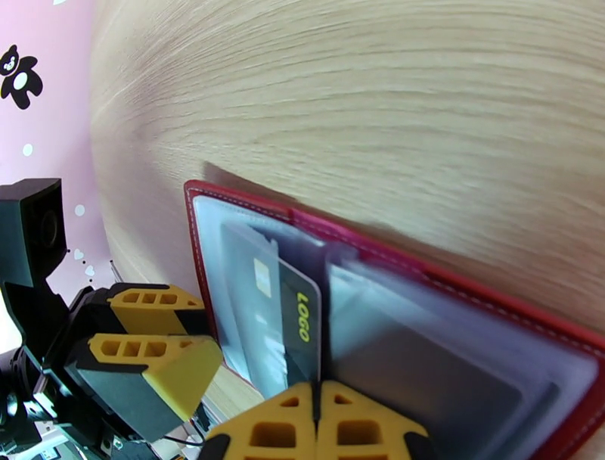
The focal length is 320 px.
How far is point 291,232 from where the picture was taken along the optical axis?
0.09 metres

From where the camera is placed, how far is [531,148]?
4.4 cm

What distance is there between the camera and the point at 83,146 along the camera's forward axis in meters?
0.45

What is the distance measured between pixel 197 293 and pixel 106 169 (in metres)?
0.27

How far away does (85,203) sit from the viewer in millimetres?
485

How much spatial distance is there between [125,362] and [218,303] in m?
0.05

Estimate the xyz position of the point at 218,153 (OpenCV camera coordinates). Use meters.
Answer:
(-0.036, -0.032, 0.114)

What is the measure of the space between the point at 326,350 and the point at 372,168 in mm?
55

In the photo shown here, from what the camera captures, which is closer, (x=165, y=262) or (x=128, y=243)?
(x=165, y=262)

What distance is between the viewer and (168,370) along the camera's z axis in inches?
4.41

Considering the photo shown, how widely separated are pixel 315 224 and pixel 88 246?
0.62 m

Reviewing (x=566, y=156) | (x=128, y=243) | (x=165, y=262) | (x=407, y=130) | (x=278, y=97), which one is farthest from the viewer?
(x=128, y=243)

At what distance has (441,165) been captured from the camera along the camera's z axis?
0.190 ft

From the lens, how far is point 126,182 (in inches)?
9.77

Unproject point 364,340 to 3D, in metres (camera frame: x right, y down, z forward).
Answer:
(0.013, 0.027, 0.081)

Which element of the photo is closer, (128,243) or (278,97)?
(278,97)

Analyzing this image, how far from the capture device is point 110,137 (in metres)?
0.27
